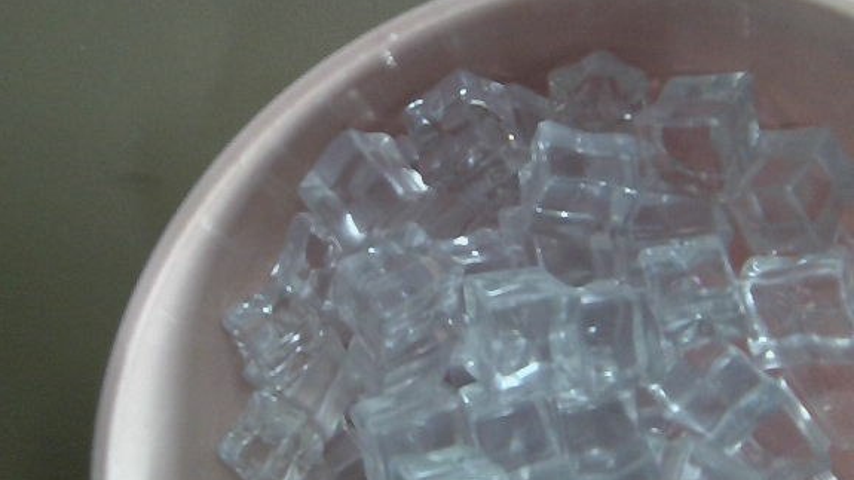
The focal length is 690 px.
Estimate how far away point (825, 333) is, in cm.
16.8
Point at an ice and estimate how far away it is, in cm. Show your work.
Location: (700, 127)
Opposite edges: (643, 136), (758, 130)
Span in pixels = √((758 − 643)² + (136 − 130)²) = 115 px
Physical span ≈ 2.7 cm
Depth = focal length × physical span ÷ span in pixels = 690 × 2.7 ÷ 115 = 16.2 cm
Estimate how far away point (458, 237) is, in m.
0.171
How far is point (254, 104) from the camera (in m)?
0.215
